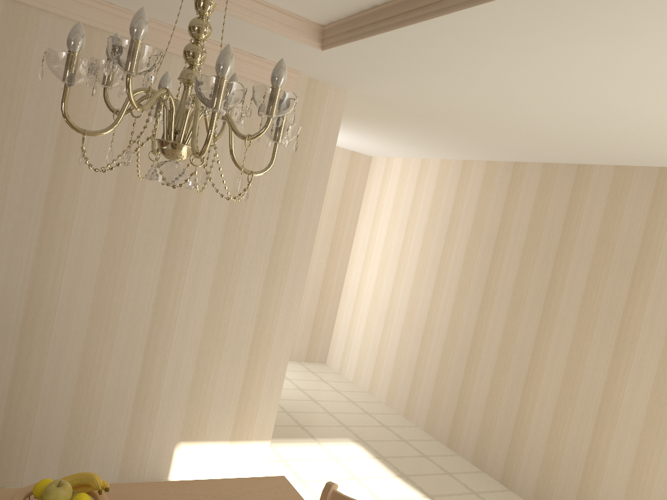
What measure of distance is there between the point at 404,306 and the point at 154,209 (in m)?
3.23

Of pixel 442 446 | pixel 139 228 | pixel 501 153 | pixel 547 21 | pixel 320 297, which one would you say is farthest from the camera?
pixel 320 297

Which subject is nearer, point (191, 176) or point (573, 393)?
point (191, 176)

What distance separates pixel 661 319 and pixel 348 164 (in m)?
3.78

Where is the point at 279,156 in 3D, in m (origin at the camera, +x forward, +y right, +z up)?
(3.42, -0.32, 0.55)

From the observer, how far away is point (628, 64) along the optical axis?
211 cm

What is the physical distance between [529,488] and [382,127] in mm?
2936

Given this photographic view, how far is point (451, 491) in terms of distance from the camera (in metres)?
4.10

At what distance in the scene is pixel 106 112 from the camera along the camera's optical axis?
2925mm

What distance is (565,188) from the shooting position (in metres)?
4.36

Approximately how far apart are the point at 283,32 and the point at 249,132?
736 mm

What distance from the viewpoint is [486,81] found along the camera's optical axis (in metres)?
2.73

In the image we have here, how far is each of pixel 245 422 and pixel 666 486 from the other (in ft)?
8.34

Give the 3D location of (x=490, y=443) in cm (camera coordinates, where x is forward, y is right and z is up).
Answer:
(458, 124, -153)

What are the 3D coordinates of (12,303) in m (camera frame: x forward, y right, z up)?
(2.85, -1.58, -0.27)

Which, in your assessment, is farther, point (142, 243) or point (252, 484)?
point (142, 243)

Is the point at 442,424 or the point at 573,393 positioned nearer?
the point at 573,393

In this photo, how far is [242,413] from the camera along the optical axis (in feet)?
11.7

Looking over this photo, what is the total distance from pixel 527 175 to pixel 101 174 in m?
3.27

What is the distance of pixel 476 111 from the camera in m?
3.35

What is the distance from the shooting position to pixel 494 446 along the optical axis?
454 centimetres

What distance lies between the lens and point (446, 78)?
9.25 ft

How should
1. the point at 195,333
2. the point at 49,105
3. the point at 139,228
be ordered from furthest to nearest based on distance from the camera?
1. the point at 195,333
2. the point at 139,228
3. the point at 49,105
